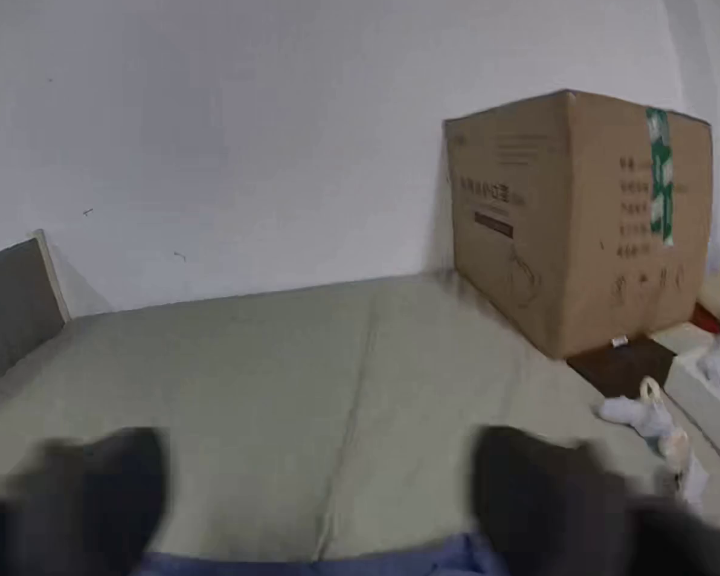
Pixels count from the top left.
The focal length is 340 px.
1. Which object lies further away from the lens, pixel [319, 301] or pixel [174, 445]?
Pixel [319, 301]
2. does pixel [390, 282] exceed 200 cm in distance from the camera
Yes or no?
No
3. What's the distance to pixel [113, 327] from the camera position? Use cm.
93.2 cm
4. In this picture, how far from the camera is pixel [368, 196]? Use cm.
107.2 cm
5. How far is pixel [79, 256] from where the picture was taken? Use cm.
99.3 cm
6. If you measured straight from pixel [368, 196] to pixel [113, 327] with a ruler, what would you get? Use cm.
95.5 cm
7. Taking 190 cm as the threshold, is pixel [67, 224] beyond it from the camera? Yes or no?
No
